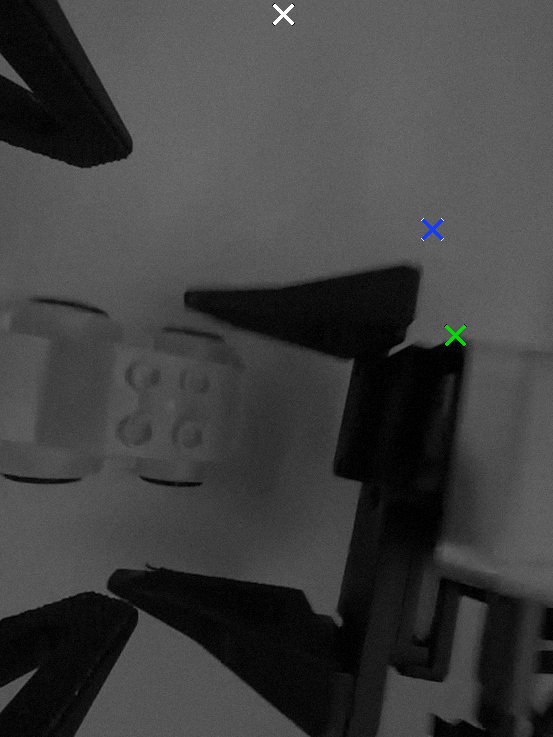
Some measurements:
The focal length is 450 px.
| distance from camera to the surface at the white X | 225 millimetres. |
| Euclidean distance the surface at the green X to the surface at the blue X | 72 millimetres. |
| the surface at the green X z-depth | 306 millimetres. |
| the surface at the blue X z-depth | 292 millimetres. |
